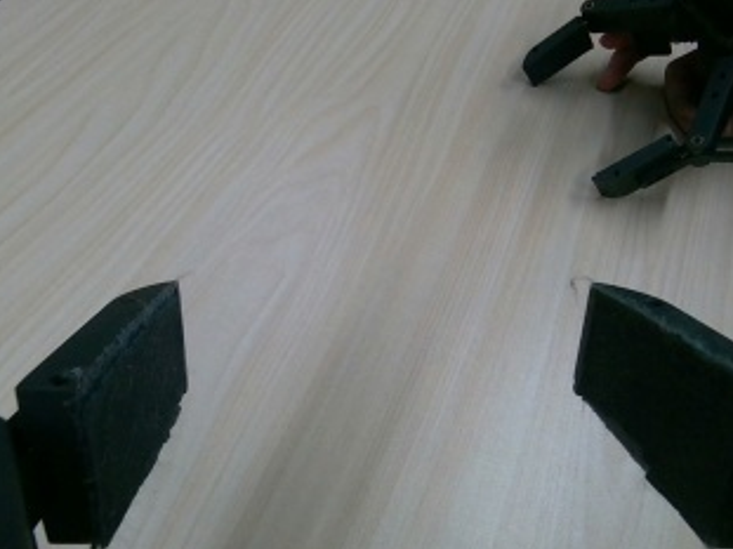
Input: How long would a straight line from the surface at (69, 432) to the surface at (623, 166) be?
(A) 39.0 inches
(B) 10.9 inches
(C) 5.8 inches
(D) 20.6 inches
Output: B
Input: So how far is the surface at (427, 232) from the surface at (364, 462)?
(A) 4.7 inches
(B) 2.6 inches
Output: A
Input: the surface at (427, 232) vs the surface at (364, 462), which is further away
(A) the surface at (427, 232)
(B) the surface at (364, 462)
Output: A
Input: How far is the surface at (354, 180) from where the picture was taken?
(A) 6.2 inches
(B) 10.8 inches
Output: B
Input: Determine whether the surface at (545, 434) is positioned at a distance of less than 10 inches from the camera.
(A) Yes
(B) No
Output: A
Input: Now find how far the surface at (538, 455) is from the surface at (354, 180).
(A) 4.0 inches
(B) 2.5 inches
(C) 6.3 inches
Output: C
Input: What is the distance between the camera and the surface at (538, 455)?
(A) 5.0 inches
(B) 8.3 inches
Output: B
